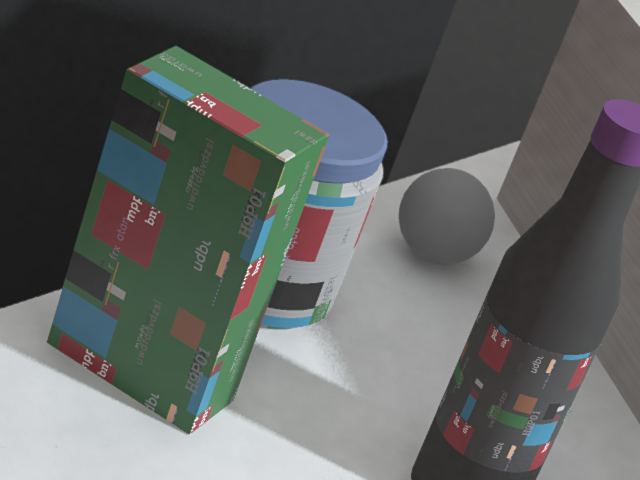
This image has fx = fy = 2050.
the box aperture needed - 0.100m
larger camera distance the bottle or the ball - The ball
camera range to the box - 0.983m
